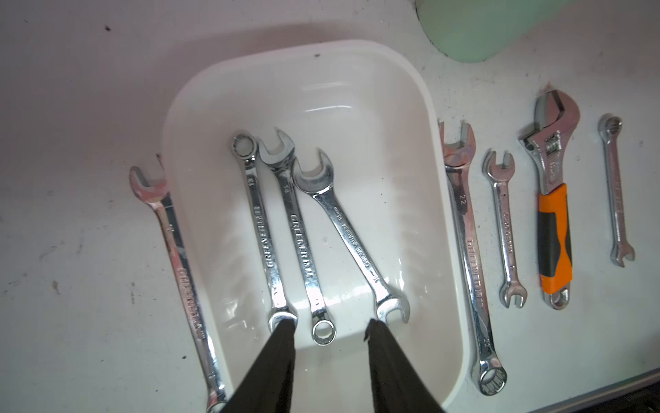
Is the gap between the camera and the surface at x=427, y=299 smaller than 10 cm? Reply YES or NO.
NO
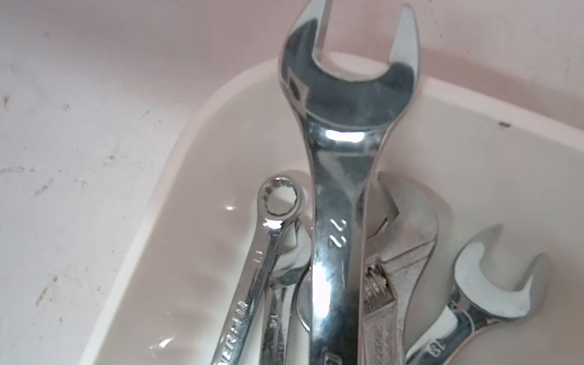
Is the gap between the camera and the surface at x=89, y=306 smaller than 9 cm? Reply YES or NO.
NO
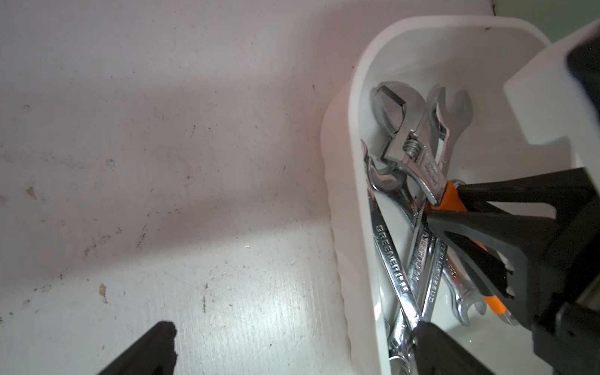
Is the gap between the camera and the surface at x=255, y=221 smaller than 40 cm? Reply YES or NO.
YES
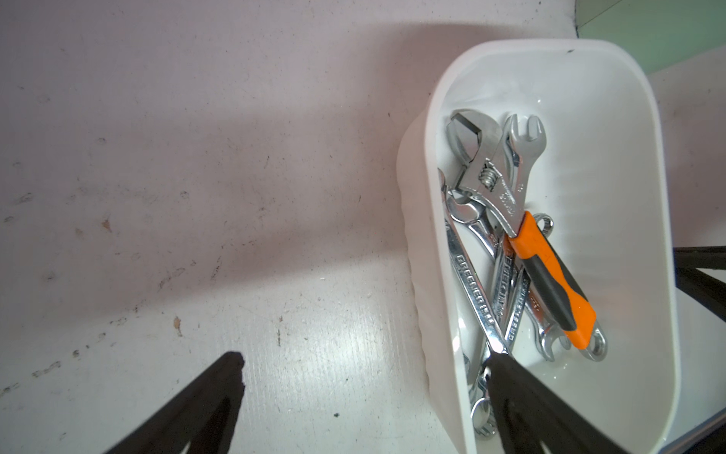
Is the gap between the camera and the surface at x=65, y=307 smaller than 7 cm? Reply YES or NO.
NO
